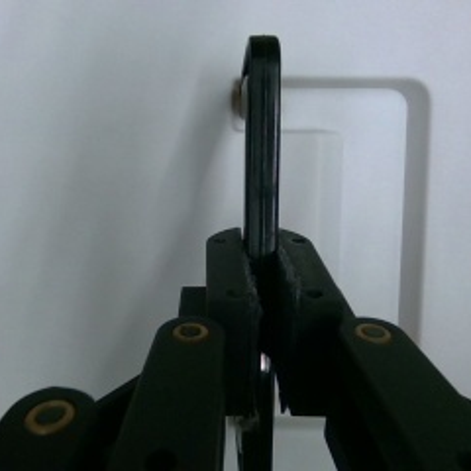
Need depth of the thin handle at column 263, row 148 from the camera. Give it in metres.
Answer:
0.091 m.
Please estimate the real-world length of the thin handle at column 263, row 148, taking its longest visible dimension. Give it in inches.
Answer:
1.9 in.
